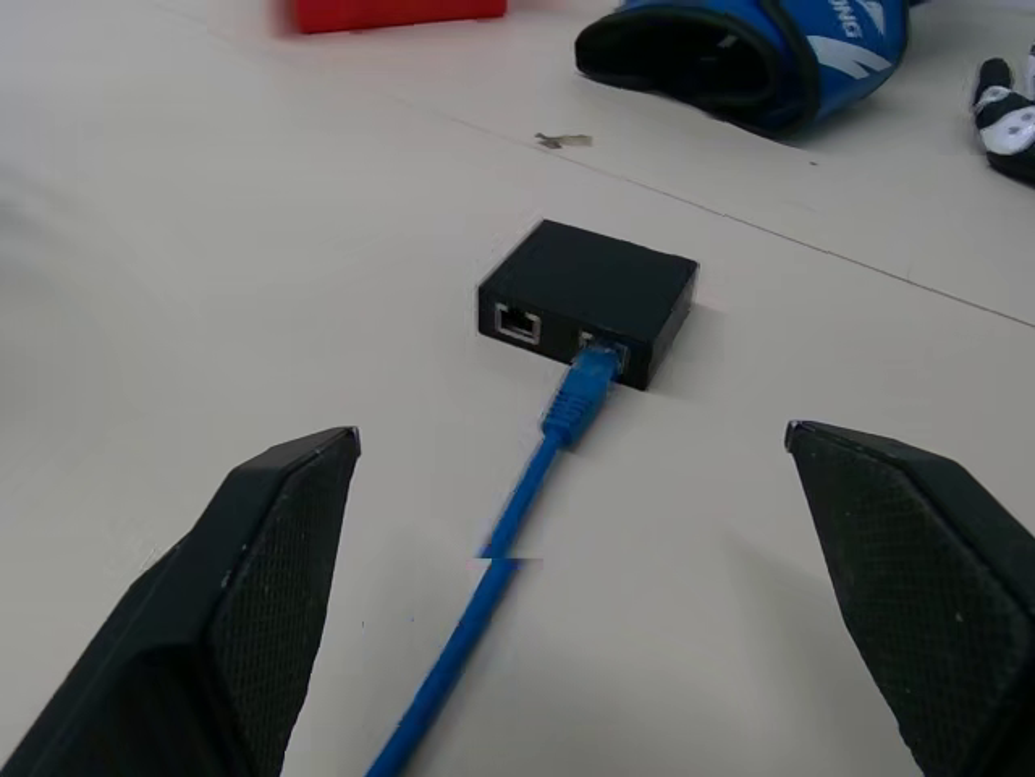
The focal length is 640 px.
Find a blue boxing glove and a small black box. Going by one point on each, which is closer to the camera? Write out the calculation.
Blue boxing glove: at (770, 65), depth ≈ 27.7 cm
Small black box: at (573, 287), depth ≈ 18.9 cm
Compare the depths: 18.9 < 27.7
Answer: small black box
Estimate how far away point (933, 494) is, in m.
0.07
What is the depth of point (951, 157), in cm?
29.6
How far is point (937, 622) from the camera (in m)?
0.07
